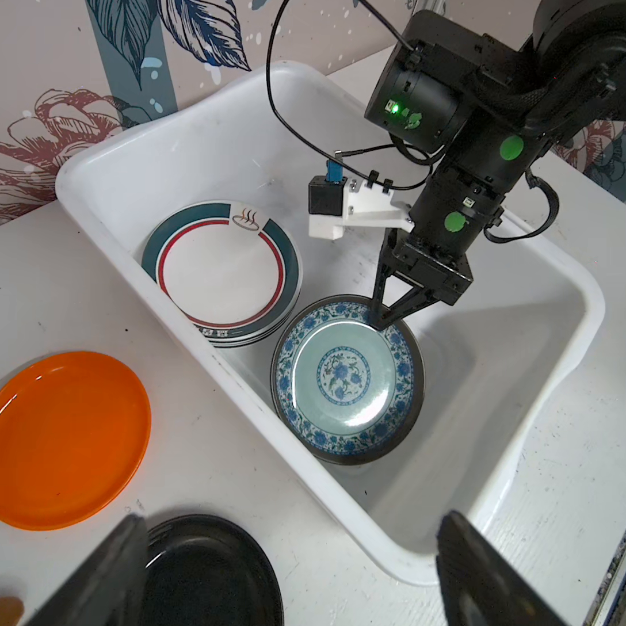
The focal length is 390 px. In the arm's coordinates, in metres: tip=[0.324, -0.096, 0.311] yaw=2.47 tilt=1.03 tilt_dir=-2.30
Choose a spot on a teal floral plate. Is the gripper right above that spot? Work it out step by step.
Teal floral plate: at (345, 371)
Where the gripper would land: (252, 560)
Gap right in the image ≈ 0.083 m
Gap up in the image ≈ 0.149 m
Image right, in the arm's axes = (cos(yaw), sin(yaw)) = (cos(2.47), sin(2.47)) = (-0.783, 0.622)
Image up, in the arm's axes = (-sin(yaw), cos(yaw)) = (-0.622, -0.783)
Move = gap right · image right + gap up · image up = 0.083 · (-0.783, 0.622) + 0.149 · (-0.622, -0.783) = (-0.158, -0.065) m
Goal = tip + move = (0.324, -0.096) + (-0.158, -0.065) = (0.166, -0.161) m
Length of the move = √((-0.158)² + (-0.065)²) = 0.171 m
Lined up (within 0.02 m)? 0.171 ≥ 0.02, so no
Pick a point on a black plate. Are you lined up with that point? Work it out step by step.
Black plate: at (210, 614)
Where the gripper would land: (252, 560)
Gap right in the image ≈ -0.033 m
Gap up in the image ≈ -0.035 m
Image right, in the arm's axes = (cos(yaw), sin(yaw)) = (cos(2.47), sin(2.47)) = (-0.783, 0.622)
Image up, in the arm's axes = (-sin(yaw), cos(yaw)) = (-0.622, -0.783)
Move = gap right · image right + gap up · image up = -0.033 · (-0.783, 0.622) + (-0.035) · (-0.622, -0.783) = (0.048, 0.007) m
Goal = tip + move = (0.324, -0.096) + (0.048, 0.007) = (0.372, -0.089) m
Length of the move = √(0.048² + 0.007²) = 0.049 m
Lined up (within 0.02 m)? 0.049 ≥ 0.02, so no
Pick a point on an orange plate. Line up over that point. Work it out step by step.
Orange plate: at (65, 424)
Where the gripper would land: (252, 560)
Gap right in the image ≈ -0.185 m
Gap up in the image ≈ 0.104 m
Image right, in the arm's axes = (cos(yaw), sin(yaw)) = (cos(2.47), sin(2.47)) = (-0.783, 0.622)
Image up, in the arm's axes = (-sin(yaw), cos(yaw)) = (-0.622, -0.783)
Move = gap right · image right + gap up · image up = -0.185 · (-0.783, 0.622) + 0.104 · (-0.622, -0.783) = (0.080, -0.197) m
Goal = tip + move = (0.324, -0.096) + (0.080, -0.197) = (0.404, -0.293) m
Length of the move = √(0.080² + (-0.197)²) = 0.213 m
Lined up before moving (within 0.02 m)? 0.213 ≥ 0.02, so no
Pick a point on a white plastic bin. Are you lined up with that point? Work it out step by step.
White plastic bin: at (502, 343)
Where the gripper would land: (252, 560)
Gap right in the image ≈ 0.266 m
Gap up in the image ≈ 0.191 m
Image right, in the arm's axes = (cos(yaw), sin(yaw)) = (cos(2.47), sin(2.47)) = (-0.783, 0.622)
Image up, in the arm's axes = (-sin(yaw), cos(yaw)) = (-0.622, -0.783)
Move = gap right · image right + gap up · image up = 0.266 · (-0.783, 0.622) + 0.191 · (-0.622, -0.783) = (-0.327, 0.016) m
Goal = tip + move = (0.324, -0.096) + (-0.327, 0.016) = (-0.003, -0.080) m
Length of the move = √((-0.327)² + 0.016²) = 0.327 m
Lined up (within 0.02 m)? 0.327 ≥ 0.02, so no
